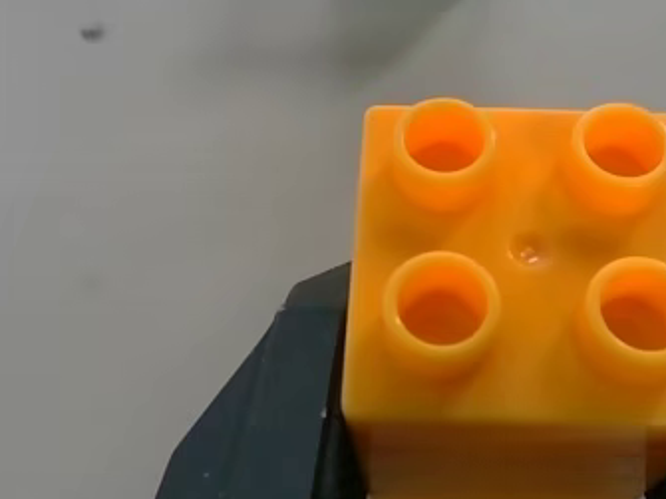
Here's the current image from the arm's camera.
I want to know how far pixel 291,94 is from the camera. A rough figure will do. 14 centimetres
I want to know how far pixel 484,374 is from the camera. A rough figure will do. 7 centimetres
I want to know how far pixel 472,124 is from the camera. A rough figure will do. 8 centimetres
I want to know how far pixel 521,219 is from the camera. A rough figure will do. 8 centimetres
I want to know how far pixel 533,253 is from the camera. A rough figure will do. 7 centimetres
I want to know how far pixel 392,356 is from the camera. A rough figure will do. 7 centimetres
